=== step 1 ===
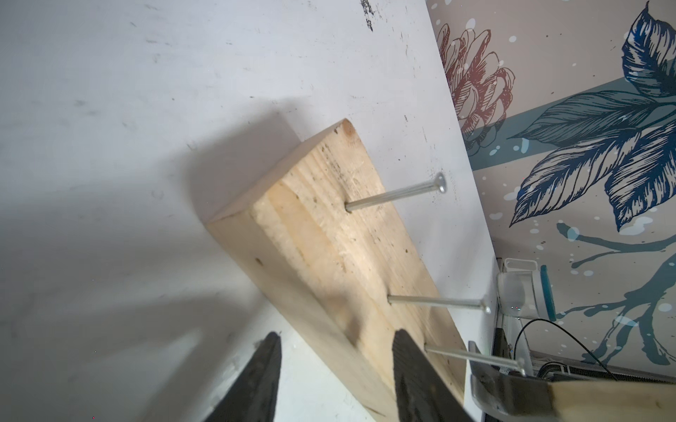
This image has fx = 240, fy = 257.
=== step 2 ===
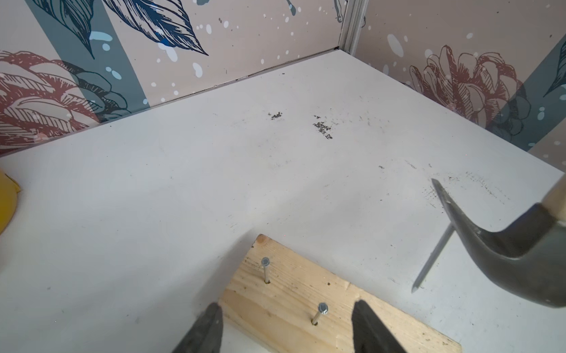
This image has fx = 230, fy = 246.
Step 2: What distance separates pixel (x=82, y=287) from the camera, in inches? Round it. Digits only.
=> 9
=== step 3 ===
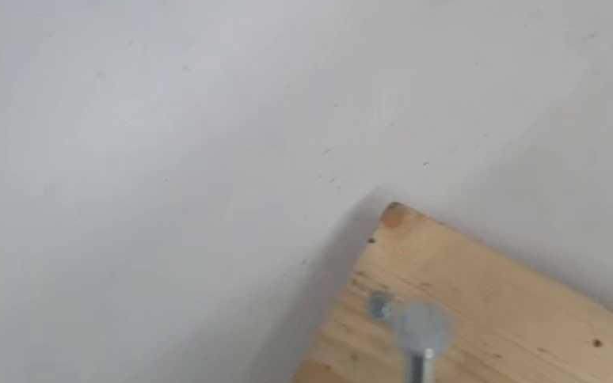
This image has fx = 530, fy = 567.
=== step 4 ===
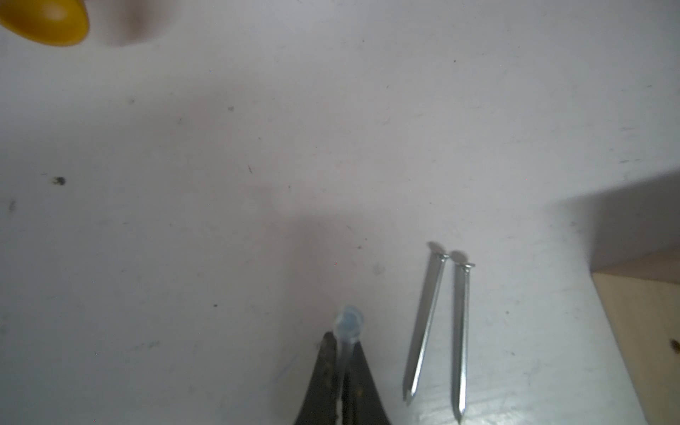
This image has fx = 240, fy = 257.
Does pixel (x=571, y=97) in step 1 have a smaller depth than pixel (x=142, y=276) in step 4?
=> No
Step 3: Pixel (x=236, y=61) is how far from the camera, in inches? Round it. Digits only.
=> 12
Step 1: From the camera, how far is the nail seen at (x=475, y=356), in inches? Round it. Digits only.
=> 5
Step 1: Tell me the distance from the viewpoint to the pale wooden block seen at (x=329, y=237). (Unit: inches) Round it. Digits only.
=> 4
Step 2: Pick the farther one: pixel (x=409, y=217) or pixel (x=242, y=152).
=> pixel (x=242, y=152)
